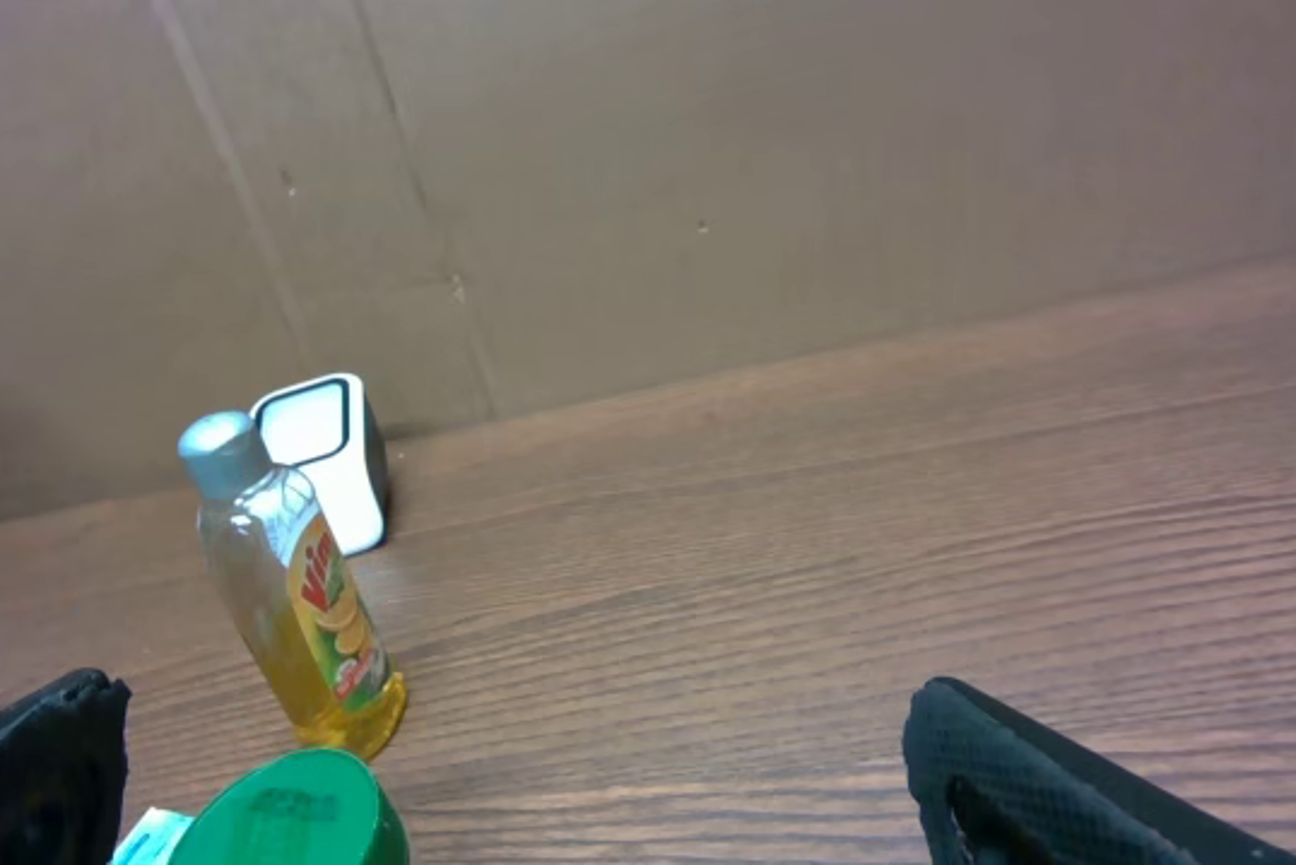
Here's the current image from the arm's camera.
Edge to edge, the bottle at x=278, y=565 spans 4.9cm.
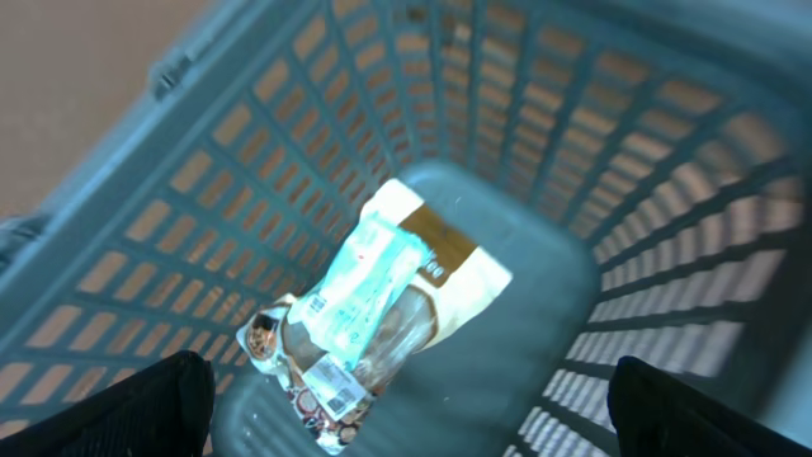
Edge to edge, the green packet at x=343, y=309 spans 6.5cm.
